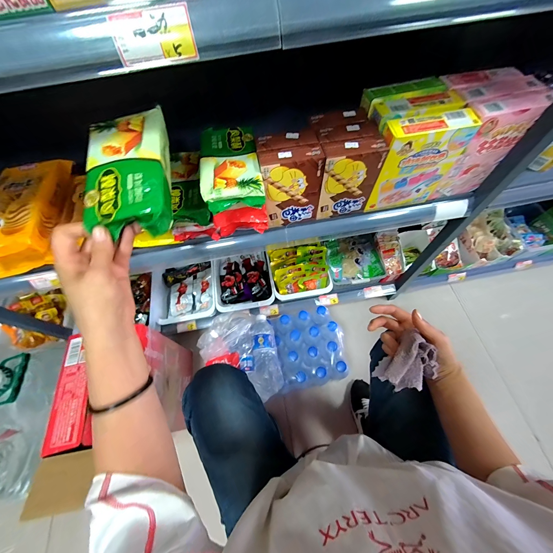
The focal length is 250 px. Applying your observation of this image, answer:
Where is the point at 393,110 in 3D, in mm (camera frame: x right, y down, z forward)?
(192, -272, 404)

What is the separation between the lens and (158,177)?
30.2 cm

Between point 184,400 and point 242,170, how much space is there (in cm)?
44.7

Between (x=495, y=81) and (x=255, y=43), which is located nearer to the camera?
(x=255, y=43)

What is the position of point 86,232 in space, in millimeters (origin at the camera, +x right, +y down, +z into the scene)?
(-227, -53, 294)

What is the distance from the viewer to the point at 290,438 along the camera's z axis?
0.820 m

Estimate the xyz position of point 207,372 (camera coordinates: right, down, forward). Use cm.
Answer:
(-13.8, 19.4, 49.6)

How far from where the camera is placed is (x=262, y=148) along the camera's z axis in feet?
1.339

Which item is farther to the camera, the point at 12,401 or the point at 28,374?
the point at 28,374

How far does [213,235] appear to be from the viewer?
492 millimetres

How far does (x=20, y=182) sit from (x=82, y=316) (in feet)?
1.478

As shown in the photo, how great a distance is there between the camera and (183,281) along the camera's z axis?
964mm

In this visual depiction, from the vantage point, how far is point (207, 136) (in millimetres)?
443

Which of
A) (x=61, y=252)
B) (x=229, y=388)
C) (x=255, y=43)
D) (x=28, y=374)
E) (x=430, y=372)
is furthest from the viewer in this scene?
(x=28, y=374)

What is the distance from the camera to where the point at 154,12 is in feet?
0.723

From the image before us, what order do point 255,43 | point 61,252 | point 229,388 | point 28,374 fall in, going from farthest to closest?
point 28,374
point 229,388
point 61,252
point 255,43

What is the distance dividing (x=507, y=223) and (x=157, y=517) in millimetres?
1258

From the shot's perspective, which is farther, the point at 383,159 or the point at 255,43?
the point at 383,159

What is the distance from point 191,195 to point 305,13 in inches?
11.75

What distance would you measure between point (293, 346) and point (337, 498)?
588 mm

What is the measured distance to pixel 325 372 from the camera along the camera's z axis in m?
0.715

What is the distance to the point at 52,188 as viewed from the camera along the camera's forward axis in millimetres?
504

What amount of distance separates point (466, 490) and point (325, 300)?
27.20 inches
